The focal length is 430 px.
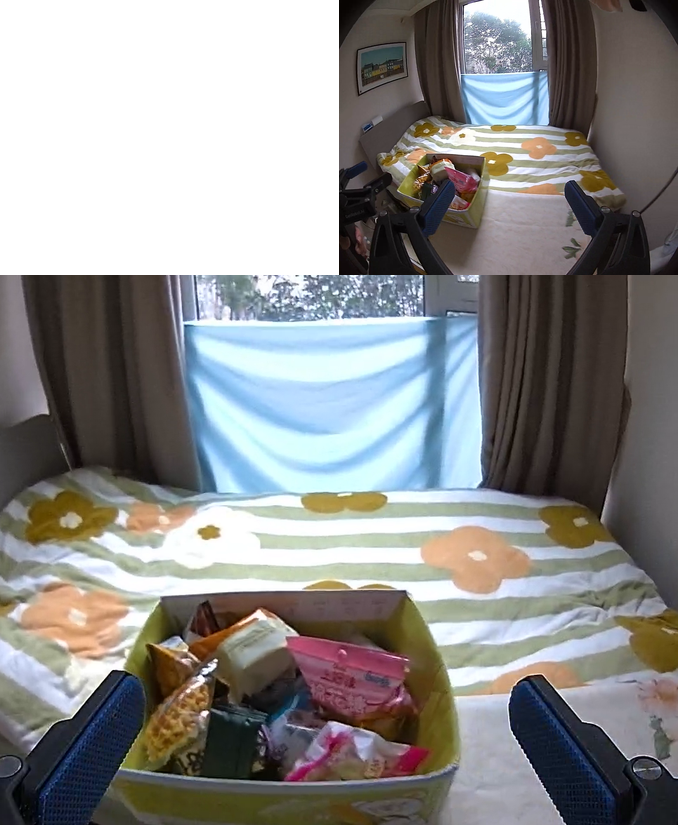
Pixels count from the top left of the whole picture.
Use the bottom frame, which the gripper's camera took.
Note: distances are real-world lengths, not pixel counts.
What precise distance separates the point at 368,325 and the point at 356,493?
601 mm

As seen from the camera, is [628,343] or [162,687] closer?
[162,687]

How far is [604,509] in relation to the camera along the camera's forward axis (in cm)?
143.8

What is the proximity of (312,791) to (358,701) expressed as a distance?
0.418ft

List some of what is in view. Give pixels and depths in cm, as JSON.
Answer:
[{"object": "striped flower duvet", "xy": [470, 573], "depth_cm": 111.2}, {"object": "snack box", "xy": [287, 801], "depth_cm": 30.5}, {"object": "waffle pack", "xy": [179, 726], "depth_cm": 35.2}]

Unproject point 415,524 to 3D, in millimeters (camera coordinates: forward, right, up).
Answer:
(1299, 230, 78)

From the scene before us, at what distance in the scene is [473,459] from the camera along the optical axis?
5.167ft

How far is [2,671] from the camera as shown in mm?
659

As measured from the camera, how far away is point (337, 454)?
157.6cm

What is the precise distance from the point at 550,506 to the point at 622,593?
19.89 inches

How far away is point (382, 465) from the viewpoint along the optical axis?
159.4cm

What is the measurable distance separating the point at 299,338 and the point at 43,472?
3.409ft

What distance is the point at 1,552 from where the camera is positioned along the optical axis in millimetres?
1002

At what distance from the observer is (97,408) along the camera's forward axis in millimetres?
1320

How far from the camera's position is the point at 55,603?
0.890 metres

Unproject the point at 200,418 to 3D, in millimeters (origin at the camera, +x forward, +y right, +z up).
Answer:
(1503, -509, 491)

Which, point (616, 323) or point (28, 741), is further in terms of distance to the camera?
point (616, 323)

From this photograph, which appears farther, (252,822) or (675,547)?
(675,547)
